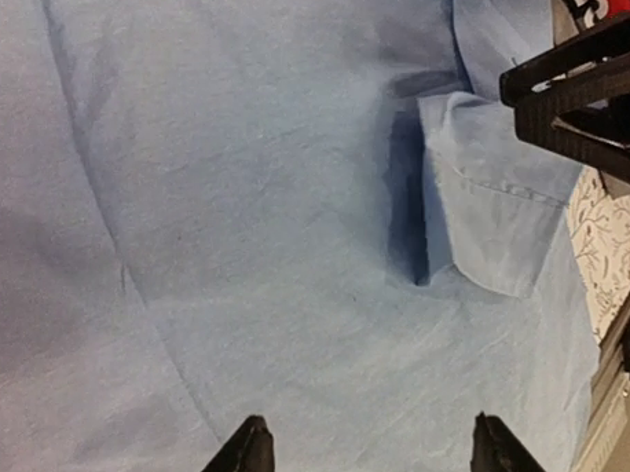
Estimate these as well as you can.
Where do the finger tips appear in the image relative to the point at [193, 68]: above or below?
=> below
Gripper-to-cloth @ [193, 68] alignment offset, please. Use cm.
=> left 7.6cm and up 5.8cm
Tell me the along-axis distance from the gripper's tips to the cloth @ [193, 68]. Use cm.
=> about 12.6cm
